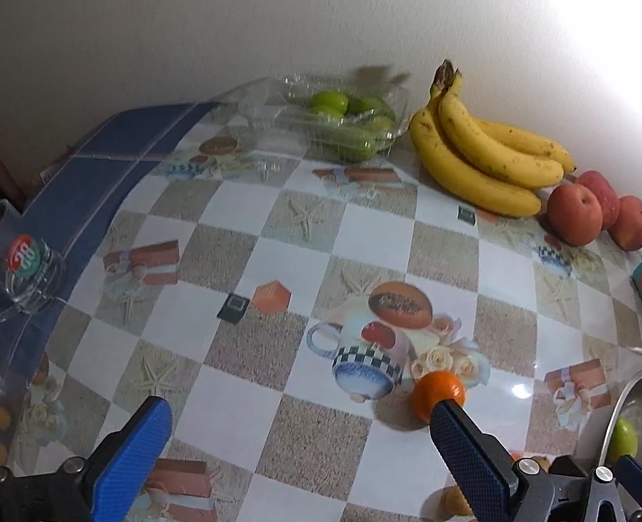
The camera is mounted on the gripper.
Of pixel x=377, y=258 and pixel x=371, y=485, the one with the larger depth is pixel x=377, y=258.
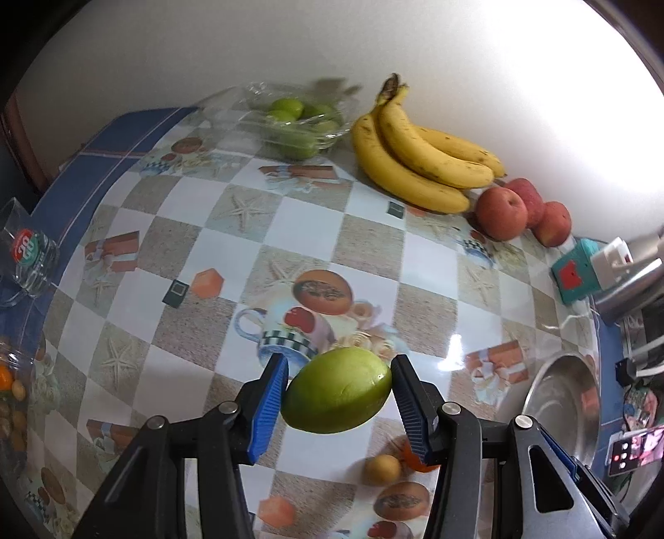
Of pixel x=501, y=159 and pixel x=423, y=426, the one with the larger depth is pixel x=501, y=159.
